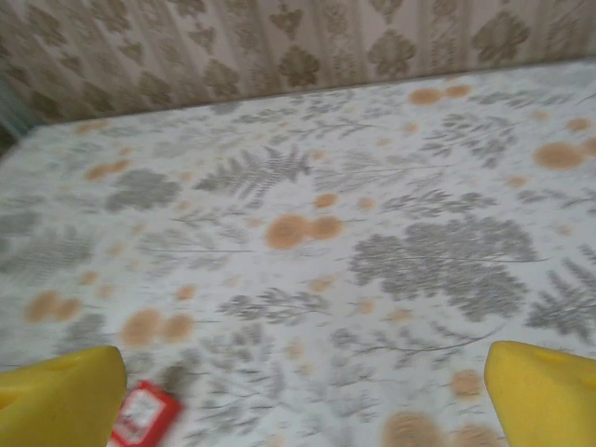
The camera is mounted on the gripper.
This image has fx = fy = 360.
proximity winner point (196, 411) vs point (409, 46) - Point (196, 411).
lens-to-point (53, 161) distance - 24.9 inches.
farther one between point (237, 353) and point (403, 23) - Point (403, 23).
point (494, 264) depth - 11.9 inches.
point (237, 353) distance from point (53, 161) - 21.4 inches.
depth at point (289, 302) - 13.0 inches.
